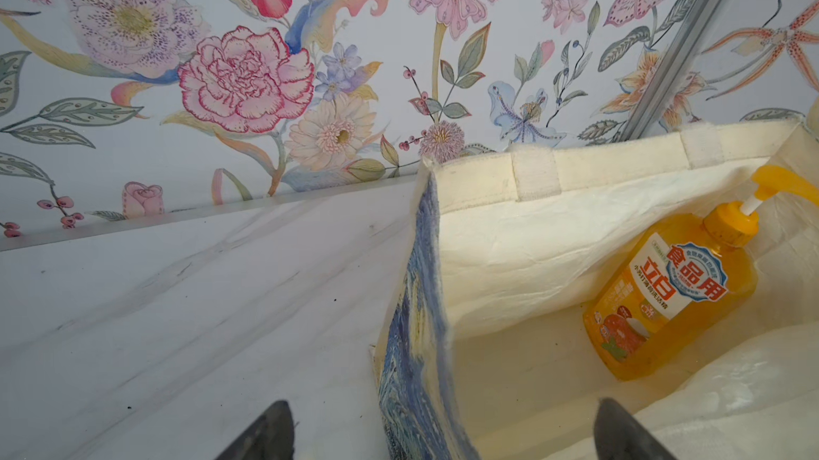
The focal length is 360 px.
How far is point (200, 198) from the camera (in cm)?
51.3
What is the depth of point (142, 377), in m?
0.355
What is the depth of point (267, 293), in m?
0.434
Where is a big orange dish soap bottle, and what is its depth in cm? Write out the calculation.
Pixel: (685, 276)
Endpoints: (593, 344), (805, 180)
Span in pixels = sqrt((805 - 593)^2 + (344 - 180)^2) = 268 px
Real span: about 25.5 cm
Distance from the camera = focal length * real span / span in pixels = 360 * 25.5 / 268 = 34.3 cm
